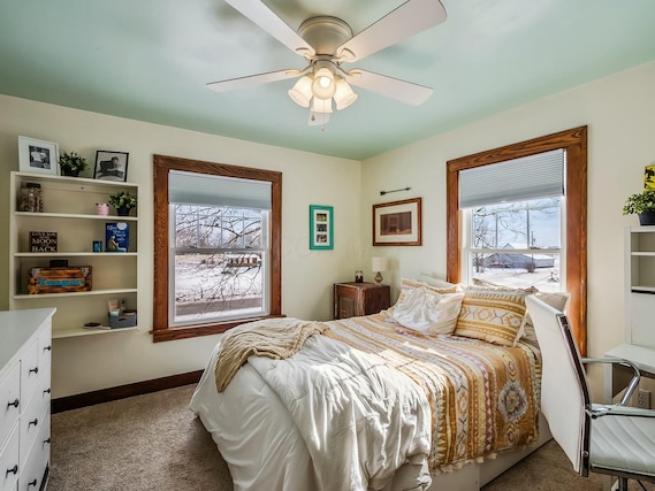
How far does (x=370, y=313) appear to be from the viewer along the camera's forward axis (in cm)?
369

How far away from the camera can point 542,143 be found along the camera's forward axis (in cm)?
256

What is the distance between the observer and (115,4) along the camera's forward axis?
1.54 m

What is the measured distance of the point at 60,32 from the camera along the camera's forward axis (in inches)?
69.0

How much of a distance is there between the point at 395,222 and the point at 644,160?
7.16 feet

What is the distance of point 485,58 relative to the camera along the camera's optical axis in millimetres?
1974

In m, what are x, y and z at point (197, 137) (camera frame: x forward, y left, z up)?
(3.30, 1.35, 1.12)

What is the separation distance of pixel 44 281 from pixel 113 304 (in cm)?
52

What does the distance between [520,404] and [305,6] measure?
2523mm

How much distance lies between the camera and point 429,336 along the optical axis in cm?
250

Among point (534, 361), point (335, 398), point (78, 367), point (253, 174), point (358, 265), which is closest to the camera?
point (335, 398)

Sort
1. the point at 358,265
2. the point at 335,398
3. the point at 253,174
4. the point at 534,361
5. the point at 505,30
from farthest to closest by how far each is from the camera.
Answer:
the point at 358,265 > the point at 253,174 > the point at 534,361 > the point at 505,30 > the point at 335,398

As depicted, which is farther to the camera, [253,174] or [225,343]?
[253,174]

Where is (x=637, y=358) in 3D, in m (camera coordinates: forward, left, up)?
(1.75, -1.70, -0.62)

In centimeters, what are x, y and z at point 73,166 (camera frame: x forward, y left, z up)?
(262, 209, 65)

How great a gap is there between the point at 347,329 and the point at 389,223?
5.65 ft

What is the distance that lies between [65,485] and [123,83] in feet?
8.46

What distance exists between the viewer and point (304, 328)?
90.5 inches

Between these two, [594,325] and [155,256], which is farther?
[155,256]

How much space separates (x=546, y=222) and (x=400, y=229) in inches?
59.0

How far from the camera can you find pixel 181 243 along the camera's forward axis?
329cm

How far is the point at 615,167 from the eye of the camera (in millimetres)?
2212

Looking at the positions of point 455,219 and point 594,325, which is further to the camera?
point 455,219
